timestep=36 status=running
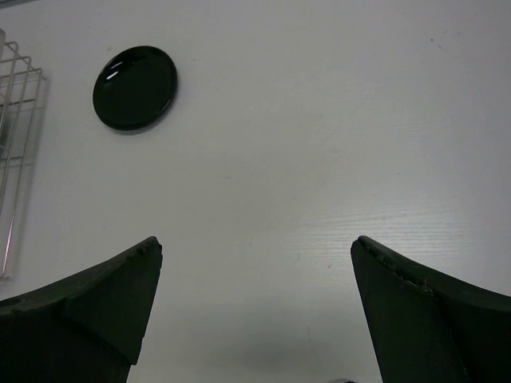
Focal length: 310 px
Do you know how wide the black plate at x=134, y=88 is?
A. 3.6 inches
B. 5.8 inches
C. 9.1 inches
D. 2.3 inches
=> B.
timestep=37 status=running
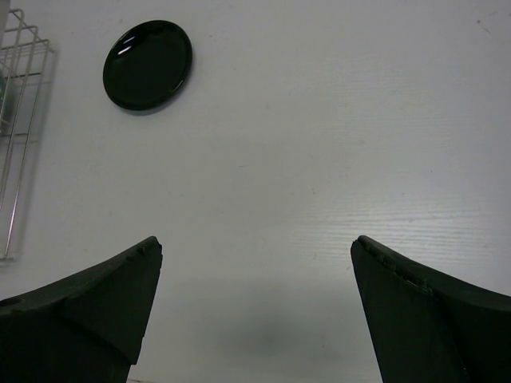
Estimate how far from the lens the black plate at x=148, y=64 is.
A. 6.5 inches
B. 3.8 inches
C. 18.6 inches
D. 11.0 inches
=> C.
